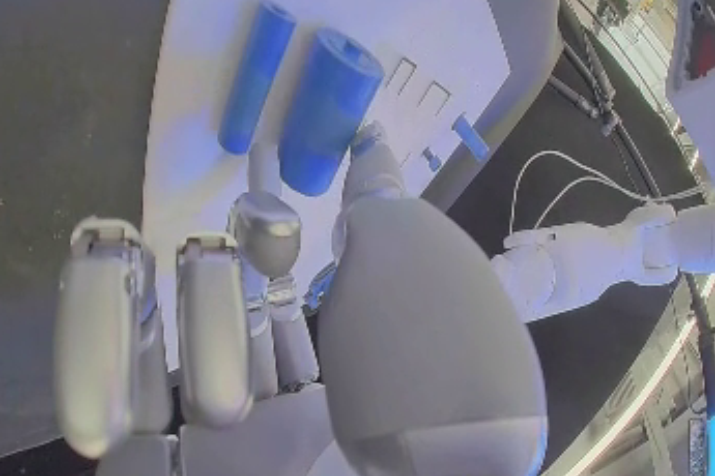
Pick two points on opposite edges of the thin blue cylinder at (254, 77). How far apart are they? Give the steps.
Actual size ≈ 4.8 cm
Opposite edges: (229, 150), (279, 9)
Apparent size = √((279 − 229)² + (150 − 9)²) = 150 px
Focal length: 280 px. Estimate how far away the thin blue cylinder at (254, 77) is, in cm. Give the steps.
Distance = focal length × actual size ÷ apparent size = 280 × 4.8 ÷ 150 = 9.0 cm
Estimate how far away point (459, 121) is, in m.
0.27
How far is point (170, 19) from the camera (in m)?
0.07
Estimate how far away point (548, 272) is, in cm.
32.2
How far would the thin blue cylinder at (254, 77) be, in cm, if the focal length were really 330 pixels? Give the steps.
Distance = focal length × actual size ÷ apparent size = 330 × 4.8 ÷ 150 = 10.6 cm
